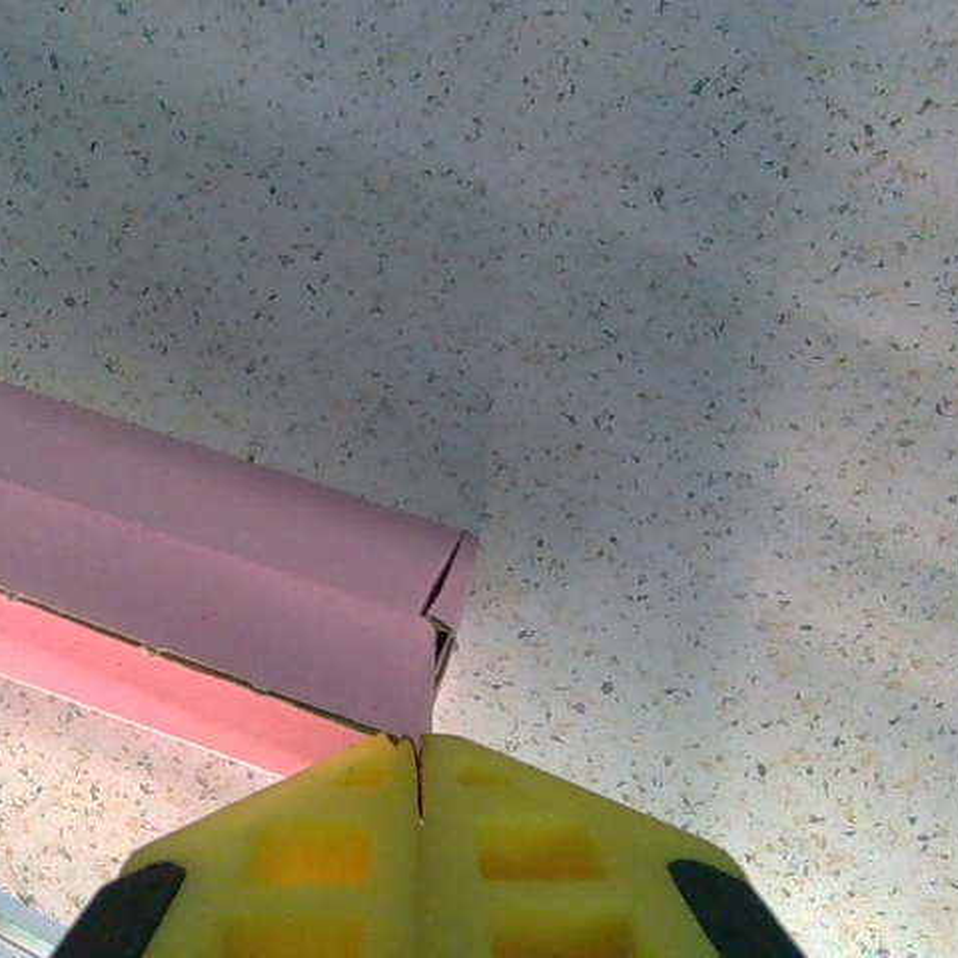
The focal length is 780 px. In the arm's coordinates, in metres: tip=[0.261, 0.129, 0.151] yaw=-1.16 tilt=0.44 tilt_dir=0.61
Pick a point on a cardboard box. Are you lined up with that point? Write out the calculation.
Cardboard box: at (212, 643)
Where the gripper would land: (466, 590)
Gap right in the picture ≈ -0.029 m
Gap up in the picture ≈ 0.014 m (as if seen from straight overhead; perspective puts the point's pixel below the landing spot)
Picture right, in the arm's axes = (cos(yaw), sin(yaw)) = (cos(-1.16), sin(-1.16)) = (0.399, -0.917)
Picture up, in the arm's axes = (-sin(yaw), cos(yaw)) = (0.917, 0.399)
Move = gap right · picture right + gap up · picture up = -0.029 · (0.399, -0.917) + 0.014 · (0.917, 0.399) = (0.001, 0.032) m
Goal = tip + move = (0.261, 0.129) + (0.001, 0.032) = (0.262, 0.161) m
Distance to move = √(0.001² + 0.032²) = 0.032 m
Lined up (within 0.02 m)? 0.032 ≥ 0.02, so no
